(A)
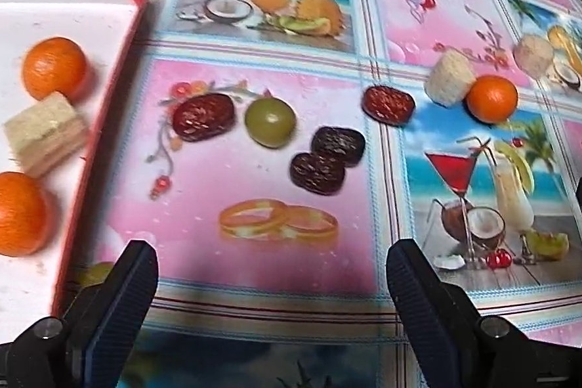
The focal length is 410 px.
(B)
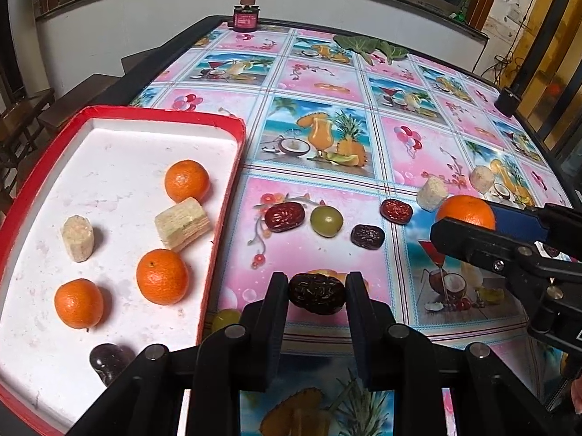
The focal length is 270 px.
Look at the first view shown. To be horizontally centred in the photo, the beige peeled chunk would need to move right.
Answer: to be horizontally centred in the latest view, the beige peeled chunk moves right.
